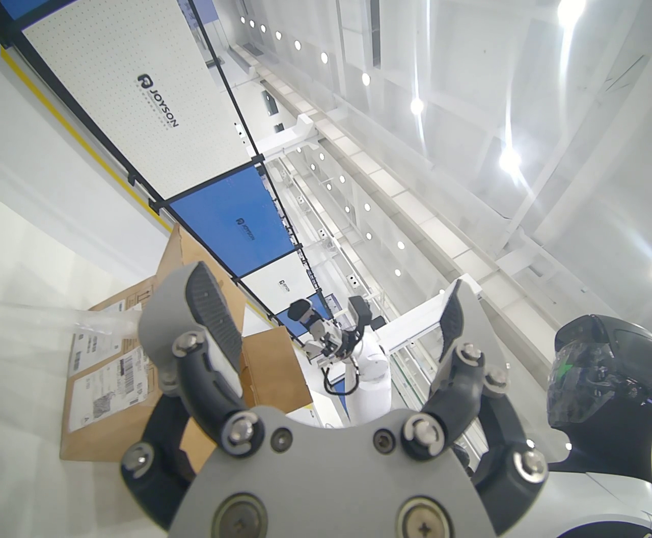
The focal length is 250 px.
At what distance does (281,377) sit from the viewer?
610 millimetres

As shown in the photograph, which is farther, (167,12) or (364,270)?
(364,270)

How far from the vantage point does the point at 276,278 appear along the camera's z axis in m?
4.001

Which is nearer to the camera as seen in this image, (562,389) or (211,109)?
(562,389)

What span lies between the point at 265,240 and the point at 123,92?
1.973m

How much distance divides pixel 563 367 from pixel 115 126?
110.36 inches

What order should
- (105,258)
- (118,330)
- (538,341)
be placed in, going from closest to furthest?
(118,330) < (105,258) < (538,341)

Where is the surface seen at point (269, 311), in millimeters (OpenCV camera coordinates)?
(-1187, 798, 4593)

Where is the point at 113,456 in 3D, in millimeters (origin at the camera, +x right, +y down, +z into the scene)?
(-315, 269, 320)

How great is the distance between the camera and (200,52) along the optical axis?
1662 millimetres

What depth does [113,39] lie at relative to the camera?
55.39 inches

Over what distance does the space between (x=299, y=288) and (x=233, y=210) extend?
206.9cm

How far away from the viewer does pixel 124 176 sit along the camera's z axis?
203.8cm

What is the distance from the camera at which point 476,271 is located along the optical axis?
472.5 centimetres

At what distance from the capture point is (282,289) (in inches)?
168.26

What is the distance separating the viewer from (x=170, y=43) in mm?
1556

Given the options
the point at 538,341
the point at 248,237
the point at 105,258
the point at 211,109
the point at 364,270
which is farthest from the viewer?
the point at 364,270

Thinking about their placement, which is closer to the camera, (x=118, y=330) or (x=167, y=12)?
(x=118, y=330)

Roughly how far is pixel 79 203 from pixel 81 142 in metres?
0.646

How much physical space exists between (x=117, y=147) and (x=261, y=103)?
6.800 metres

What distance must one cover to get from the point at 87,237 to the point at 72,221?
0.108 metres

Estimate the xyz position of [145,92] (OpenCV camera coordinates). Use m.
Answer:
(-1.389, -1.307, 1.693)

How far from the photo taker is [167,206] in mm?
2376
